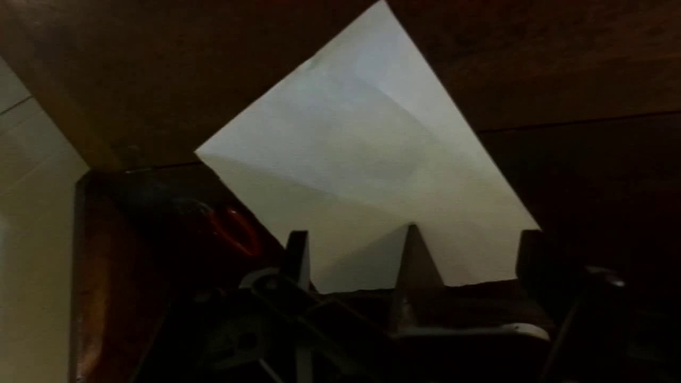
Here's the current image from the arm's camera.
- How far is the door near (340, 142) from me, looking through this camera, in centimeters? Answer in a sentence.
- From the viewpoint of this photo, the door near (340, 142) is 34.9 cm away.
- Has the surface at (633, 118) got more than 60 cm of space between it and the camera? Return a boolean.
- False
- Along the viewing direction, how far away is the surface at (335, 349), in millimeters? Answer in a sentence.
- The range from the camera to the surface at (335, 349) is 82 mm.
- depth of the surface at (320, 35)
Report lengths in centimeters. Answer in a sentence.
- In this image, the depth of the surface at (320, 35) is roughly 29.0 cm.
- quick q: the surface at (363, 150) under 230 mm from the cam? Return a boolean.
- False
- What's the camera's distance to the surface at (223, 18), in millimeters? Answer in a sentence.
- The camera sees the surface at (223, 18) at a depth of 303 mm.
